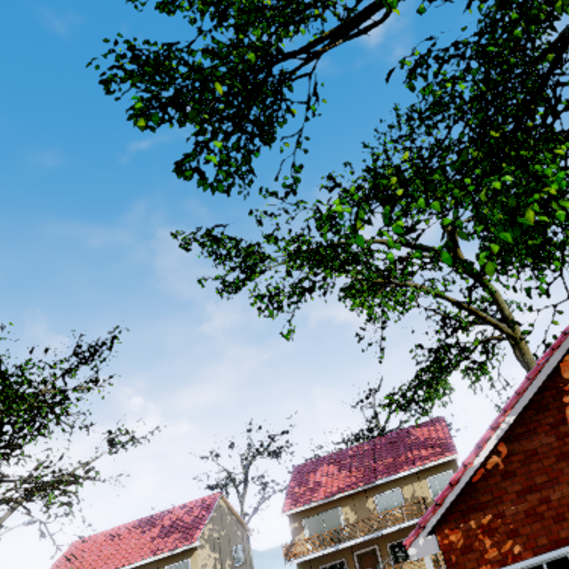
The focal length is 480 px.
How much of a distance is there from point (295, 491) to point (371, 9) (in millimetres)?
39291

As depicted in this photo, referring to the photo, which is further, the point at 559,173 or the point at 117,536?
the point at 117,536

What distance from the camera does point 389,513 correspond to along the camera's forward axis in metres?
36.8

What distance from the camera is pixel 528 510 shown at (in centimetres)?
1027

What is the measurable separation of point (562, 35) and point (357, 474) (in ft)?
120

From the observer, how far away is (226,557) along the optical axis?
4454 centimetres

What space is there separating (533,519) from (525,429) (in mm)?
1715

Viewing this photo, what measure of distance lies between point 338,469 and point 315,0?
36543mm

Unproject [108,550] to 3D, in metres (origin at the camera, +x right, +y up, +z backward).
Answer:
(-13.14, -20.20, -44.76)

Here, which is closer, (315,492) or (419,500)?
(419,500)

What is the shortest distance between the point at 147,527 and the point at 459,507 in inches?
1594

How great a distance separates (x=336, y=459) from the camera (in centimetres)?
4265

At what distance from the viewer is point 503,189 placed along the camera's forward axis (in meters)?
6.94

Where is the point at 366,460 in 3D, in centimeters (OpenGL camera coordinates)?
(697, -1345, -4030)

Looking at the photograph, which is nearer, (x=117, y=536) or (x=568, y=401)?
(x=568, y=401)

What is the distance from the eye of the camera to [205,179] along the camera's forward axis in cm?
415

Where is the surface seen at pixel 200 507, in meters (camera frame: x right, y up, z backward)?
(-6.22, -17.70, -44.88)

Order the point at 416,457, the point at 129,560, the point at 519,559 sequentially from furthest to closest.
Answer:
the point at 129,560, the point at 416,457, the point at 519,559

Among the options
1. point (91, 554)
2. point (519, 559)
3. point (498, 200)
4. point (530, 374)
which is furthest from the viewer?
point (91, 554)

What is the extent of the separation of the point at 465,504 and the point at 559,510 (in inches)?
74.5

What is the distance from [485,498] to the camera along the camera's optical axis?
10622mm

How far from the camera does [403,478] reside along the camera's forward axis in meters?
37.2

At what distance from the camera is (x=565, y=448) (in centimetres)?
1036
